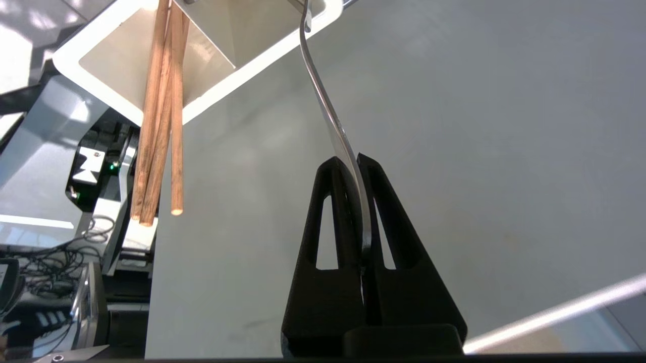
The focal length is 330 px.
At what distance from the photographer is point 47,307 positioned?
3.929 ft

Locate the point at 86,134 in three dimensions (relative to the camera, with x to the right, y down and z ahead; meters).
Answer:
(-0.445, -0.098, 0.621)

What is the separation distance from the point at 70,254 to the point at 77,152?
63.4 centimetres

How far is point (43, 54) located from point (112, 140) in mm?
235

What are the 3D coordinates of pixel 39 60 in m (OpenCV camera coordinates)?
(-0.591, -0.264, 0.688)

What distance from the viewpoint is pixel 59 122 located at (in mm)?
574

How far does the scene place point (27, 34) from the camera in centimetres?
64.6

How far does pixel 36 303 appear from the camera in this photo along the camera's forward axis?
1.168 metres

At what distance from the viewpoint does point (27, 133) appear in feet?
1.889

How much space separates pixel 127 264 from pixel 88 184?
193 millimetres

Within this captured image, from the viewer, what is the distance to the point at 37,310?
1191mm

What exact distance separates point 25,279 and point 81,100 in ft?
2.957

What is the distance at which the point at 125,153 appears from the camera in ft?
2.289

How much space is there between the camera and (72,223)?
2.341 ft

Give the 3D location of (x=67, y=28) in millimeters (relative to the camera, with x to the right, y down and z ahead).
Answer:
(-511, -318, 660)

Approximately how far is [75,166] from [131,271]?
0.243m

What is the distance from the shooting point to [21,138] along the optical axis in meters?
0.581
